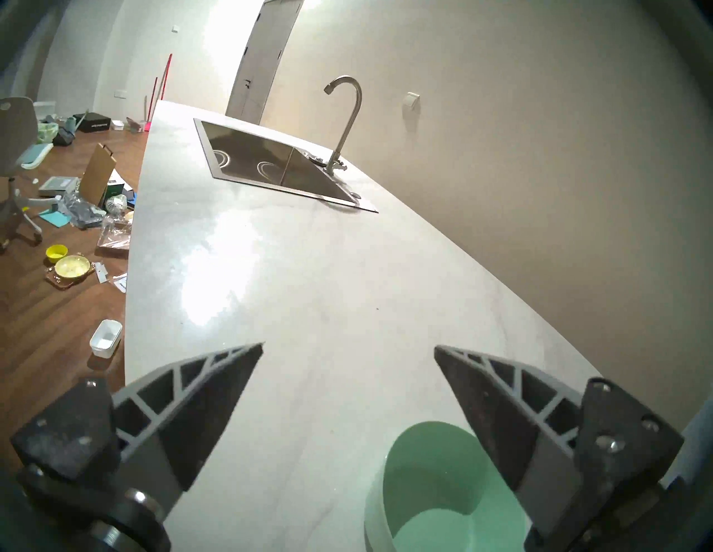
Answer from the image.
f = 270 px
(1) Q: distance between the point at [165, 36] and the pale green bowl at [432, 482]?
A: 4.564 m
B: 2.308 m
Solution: A
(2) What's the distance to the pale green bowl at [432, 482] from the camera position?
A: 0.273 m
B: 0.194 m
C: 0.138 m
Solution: B
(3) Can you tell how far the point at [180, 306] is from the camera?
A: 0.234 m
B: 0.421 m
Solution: A
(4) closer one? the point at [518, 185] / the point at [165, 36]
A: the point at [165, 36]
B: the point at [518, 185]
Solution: B
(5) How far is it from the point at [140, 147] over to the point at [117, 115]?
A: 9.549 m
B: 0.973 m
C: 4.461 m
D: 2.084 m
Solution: B
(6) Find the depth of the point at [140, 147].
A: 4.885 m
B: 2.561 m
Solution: B
